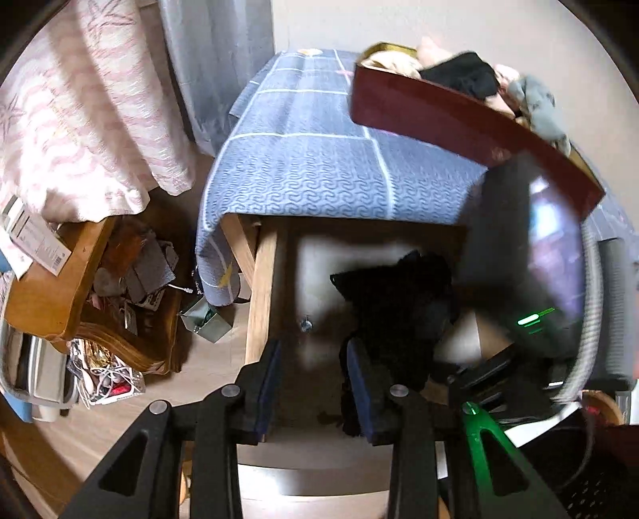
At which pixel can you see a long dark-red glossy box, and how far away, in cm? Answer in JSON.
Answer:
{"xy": [451, 120], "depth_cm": 13.4}

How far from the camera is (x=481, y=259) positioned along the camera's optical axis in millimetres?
65

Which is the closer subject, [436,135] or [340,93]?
[436,135]

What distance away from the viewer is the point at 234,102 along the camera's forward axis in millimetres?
455

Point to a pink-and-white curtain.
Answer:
(80, 132)

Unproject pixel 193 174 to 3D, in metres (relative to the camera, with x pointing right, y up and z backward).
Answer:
(-0.301, 0.258, -0.518)

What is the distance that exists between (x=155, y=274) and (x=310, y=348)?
64.3 cm

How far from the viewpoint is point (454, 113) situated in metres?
0.13

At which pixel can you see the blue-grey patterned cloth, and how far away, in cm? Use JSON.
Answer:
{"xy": [312, 176], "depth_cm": 12.4}

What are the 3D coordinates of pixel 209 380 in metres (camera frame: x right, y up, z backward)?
(-0.370, -0.357, -0.751)

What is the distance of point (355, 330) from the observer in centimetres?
25.1

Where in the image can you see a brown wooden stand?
(52, 288)

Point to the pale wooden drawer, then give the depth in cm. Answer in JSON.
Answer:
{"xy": [262, 288], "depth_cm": 18.4}

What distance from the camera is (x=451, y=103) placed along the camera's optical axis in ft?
0.40

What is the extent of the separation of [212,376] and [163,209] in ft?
1.98

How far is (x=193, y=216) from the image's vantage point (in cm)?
79.9

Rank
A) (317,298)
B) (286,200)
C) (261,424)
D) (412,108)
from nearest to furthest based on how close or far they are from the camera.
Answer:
1. (261,424)
2. (286,200)
3. (412,108)
4. (317,298)

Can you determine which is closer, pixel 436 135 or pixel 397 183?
pixel 397 183

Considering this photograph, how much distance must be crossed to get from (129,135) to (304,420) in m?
0.61

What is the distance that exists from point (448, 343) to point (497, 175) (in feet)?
0.70

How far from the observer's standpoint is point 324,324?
0.25 meters

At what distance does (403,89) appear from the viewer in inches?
5.06
